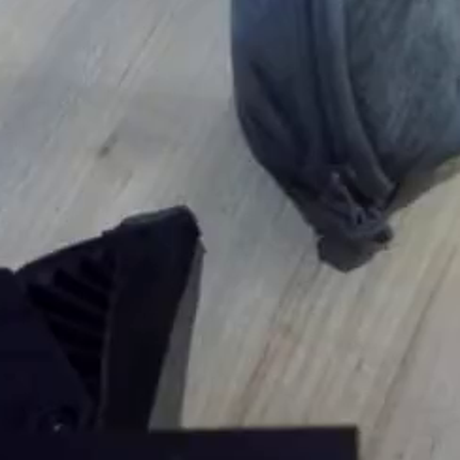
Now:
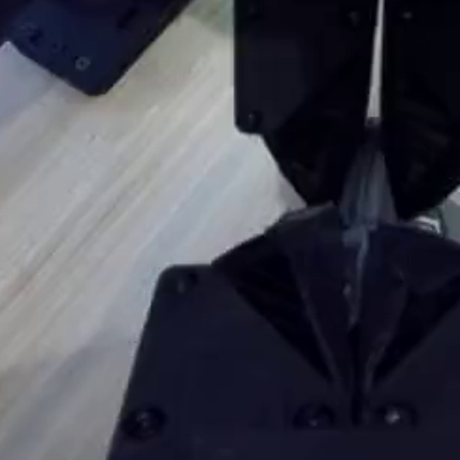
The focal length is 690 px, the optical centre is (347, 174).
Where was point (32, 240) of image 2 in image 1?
out of view
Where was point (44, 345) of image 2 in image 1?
out of view
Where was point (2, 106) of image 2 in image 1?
out of view
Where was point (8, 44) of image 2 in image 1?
out of view
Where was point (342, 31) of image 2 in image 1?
out of view
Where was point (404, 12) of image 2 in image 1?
out of view
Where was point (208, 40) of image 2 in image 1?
out of view
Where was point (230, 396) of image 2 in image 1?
on the gripper
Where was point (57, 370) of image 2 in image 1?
out of view
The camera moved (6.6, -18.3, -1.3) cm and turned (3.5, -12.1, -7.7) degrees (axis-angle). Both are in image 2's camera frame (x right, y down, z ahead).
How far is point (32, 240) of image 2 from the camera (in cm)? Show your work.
Match in image 1: out of view, so can't triangulate
Estimated depth ≈ 32.9 cm
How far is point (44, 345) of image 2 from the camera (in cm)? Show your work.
Match in image 1: out of view, so can't triangulate
Estimated depth ≈ 30.7 cm
